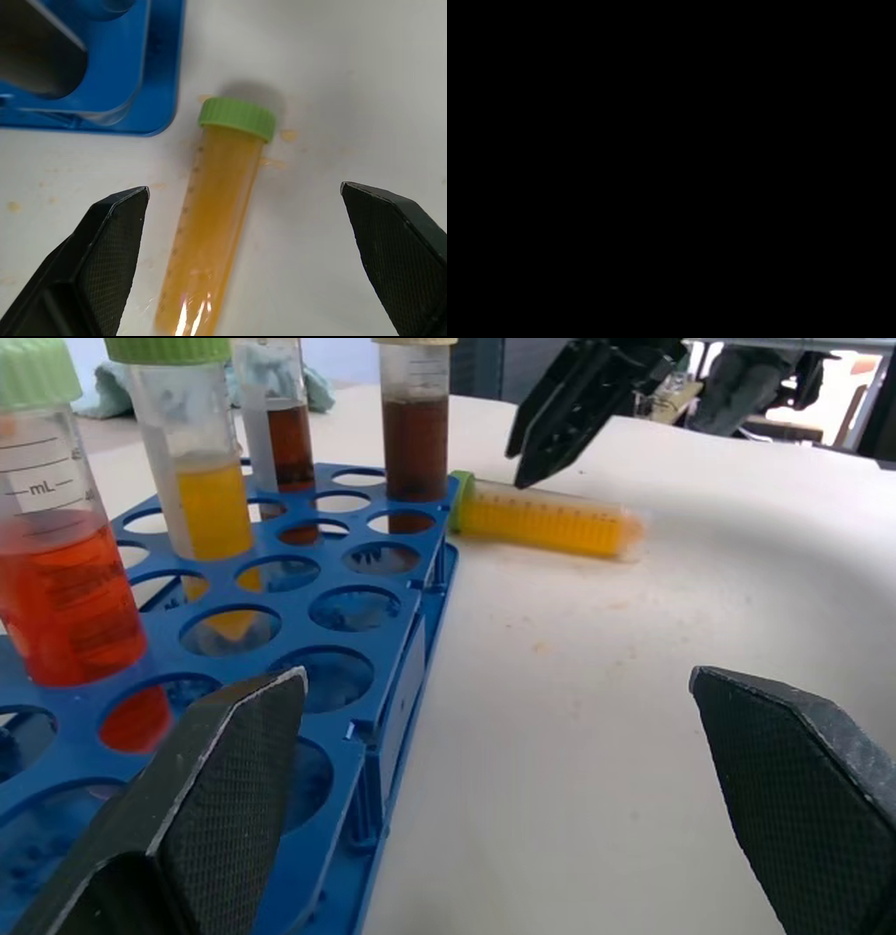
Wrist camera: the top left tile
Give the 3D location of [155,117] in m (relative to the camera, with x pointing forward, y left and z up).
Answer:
(0.149, 0.035, 0.026)

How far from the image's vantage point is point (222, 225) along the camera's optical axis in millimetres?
130

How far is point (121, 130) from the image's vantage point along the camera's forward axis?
0.149 meters

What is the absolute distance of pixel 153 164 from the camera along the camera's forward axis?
0.152 m

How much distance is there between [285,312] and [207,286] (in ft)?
0.138

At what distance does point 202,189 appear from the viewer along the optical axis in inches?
5.27

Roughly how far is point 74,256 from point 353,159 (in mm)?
133

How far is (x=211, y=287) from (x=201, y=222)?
30 millimetres

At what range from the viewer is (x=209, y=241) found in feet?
0.430

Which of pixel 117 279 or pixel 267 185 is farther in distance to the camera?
pixel 267 185

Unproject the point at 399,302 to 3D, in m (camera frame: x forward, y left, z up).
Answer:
(0.069, -0.045, -0.034)

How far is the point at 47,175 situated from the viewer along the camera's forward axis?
157 millimetres

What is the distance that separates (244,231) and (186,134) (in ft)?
0.199

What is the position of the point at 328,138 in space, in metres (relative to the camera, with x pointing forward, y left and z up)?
(0.146, -0.057, 0.015)

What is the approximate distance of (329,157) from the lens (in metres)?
0.144

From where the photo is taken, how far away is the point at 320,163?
0.474ft

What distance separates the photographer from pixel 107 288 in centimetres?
6.6

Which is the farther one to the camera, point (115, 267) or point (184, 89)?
point (184, 89)

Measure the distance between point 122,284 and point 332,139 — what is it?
12.1 centimetres

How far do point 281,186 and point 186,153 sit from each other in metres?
0.054

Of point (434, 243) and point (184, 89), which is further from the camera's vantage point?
point (184, 89)
